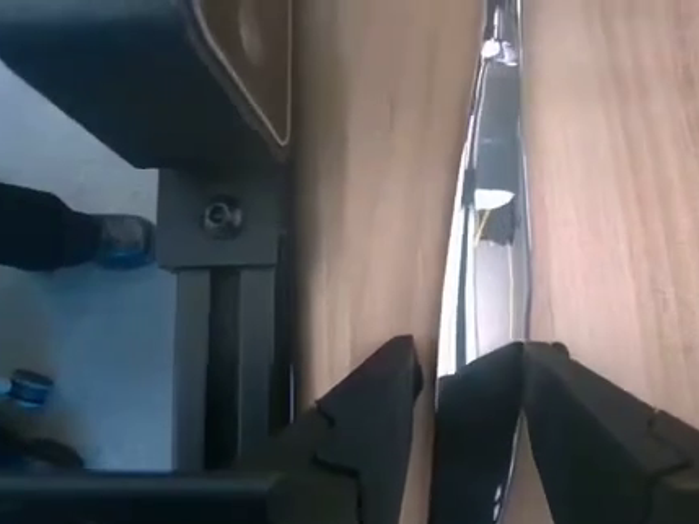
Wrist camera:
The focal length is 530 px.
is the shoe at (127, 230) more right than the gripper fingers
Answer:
Nope.
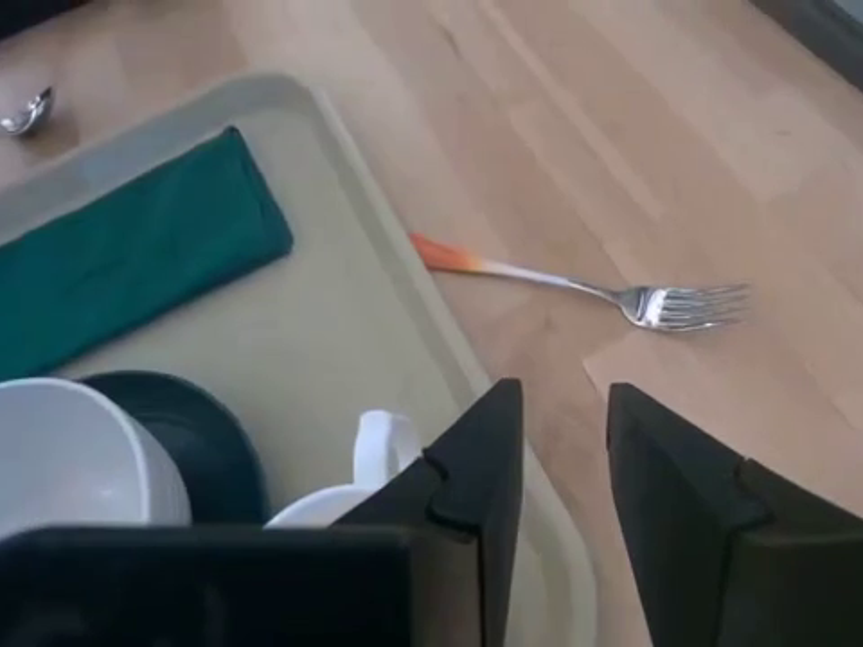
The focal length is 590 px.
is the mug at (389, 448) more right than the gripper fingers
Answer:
Nope.
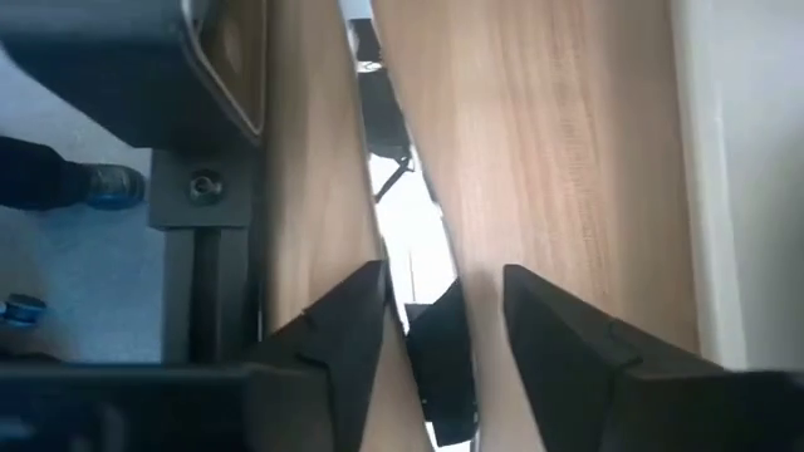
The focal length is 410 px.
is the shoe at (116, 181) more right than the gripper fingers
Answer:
Nope.
